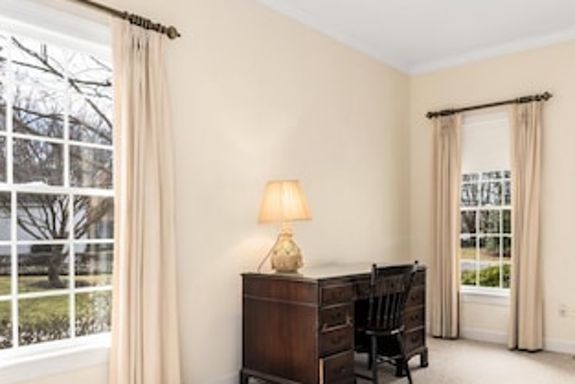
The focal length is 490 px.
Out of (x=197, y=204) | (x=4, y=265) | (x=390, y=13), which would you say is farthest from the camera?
(x=390, y=13)

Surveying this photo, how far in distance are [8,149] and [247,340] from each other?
71.9 inches

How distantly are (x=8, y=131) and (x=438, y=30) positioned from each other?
11.0ft

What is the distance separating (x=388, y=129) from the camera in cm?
508

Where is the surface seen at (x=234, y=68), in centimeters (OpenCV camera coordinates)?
(-34, -88, 375)

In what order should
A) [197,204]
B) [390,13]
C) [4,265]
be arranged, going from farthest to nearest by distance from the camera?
[390,13] → [197,204] → [4,265]

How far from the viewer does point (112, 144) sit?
3185 millimetres

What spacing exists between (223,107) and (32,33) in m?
1.14

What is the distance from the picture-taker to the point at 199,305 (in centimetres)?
343

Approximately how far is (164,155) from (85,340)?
117cm

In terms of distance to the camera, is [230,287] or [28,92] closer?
[28,92]

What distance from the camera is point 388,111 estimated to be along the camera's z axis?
5.10m

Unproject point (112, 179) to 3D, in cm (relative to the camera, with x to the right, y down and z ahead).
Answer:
(-99, -6, 318)

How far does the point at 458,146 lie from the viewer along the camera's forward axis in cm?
481

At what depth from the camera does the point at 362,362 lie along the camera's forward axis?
4.06m

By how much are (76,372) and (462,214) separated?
11.9 ft

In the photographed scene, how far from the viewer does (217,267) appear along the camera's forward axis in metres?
3.55

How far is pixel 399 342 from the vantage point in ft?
11.4

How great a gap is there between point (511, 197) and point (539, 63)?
1.29 meters

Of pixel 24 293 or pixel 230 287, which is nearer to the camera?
pixel 24 293

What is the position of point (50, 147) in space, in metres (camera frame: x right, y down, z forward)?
(-1.27, -0.23, 3.09)

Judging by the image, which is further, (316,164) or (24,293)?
(316,164)

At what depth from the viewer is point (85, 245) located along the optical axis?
315 cm
